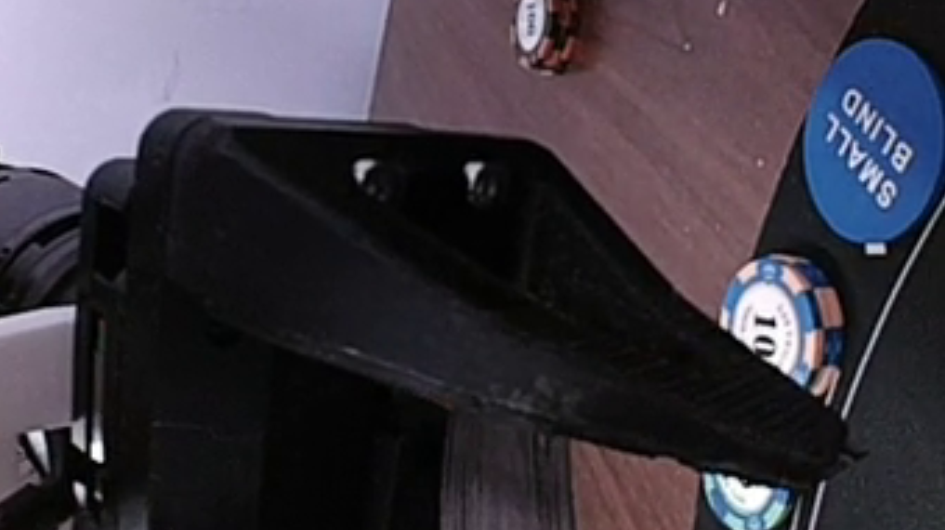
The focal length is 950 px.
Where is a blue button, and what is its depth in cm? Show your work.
Location: (879, 118)
Edges: (876, 40), (876, 244)
Size in pixels = 244 - 40 = 204 px
Actual size: about 4.8 cm
Distance = focal length * actual size / size in pixels = 950 * 4.8 / 204 = 22.4 cm
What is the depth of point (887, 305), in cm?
21.1
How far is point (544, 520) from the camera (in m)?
0.10
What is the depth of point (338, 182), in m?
0.11
